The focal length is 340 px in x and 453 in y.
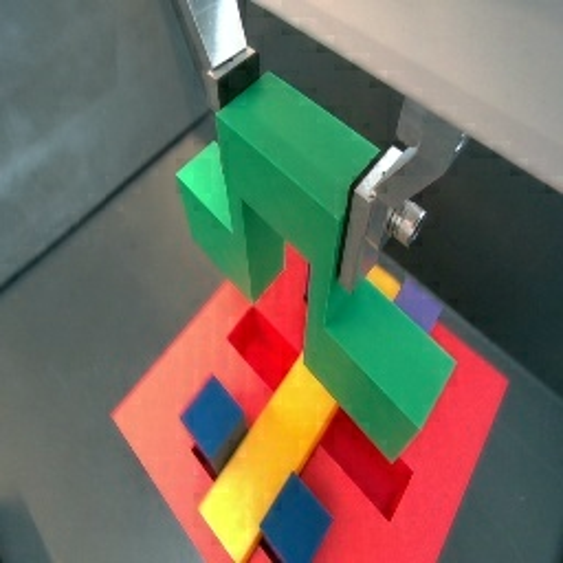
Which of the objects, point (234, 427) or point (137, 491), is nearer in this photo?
point (234, 427)

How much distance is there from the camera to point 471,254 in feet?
1.063

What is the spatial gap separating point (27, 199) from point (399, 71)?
455 mm

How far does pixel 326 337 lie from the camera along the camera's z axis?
0.533ft

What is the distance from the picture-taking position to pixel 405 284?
254mm

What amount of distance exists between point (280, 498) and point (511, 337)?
0.897ft

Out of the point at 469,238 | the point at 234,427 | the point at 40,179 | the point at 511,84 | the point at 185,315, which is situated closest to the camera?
the point at 511,84

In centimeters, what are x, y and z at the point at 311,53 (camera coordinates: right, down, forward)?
(3.8, -18.0, 35.9)

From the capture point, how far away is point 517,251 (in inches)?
11.52

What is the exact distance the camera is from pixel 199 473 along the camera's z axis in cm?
25.4

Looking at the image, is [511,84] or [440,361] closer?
[511,84]

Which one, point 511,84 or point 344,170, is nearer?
point 511,84

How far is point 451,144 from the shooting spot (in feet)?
0.284

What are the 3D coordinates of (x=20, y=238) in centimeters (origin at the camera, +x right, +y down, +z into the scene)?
(-29.5, -3.7, 39.4)

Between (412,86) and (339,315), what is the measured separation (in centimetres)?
10.3

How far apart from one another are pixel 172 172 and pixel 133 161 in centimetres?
5.3

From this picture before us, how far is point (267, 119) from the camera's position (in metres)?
0.137

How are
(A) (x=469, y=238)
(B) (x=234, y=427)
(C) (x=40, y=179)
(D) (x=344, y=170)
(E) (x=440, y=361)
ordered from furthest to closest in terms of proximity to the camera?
(C) (x=40, y=179), (A) (x=469, y=238), (B) (x=234, y=427), (E) (x=440, y=361), (D) (x=344, y=170)

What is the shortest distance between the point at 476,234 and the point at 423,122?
0.871ft

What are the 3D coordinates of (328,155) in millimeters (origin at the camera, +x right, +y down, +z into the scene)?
(20, -35, 126)

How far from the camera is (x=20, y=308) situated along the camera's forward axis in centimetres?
37.7

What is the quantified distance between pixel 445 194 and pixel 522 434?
0.181 meters

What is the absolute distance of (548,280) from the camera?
0.938 ft
